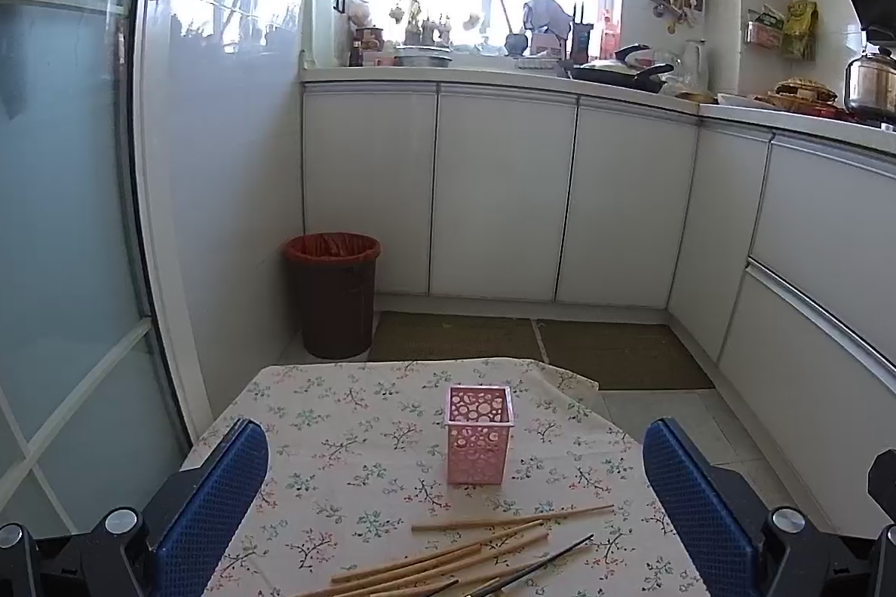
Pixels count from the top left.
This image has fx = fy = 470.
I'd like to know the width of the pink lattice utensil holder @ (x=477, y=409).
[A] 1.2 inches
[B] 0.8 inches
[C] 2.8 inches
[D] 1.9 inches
C
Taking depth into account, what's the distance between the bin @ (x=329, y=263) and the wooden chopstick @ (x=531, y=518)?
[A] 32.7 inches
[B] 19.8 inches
A
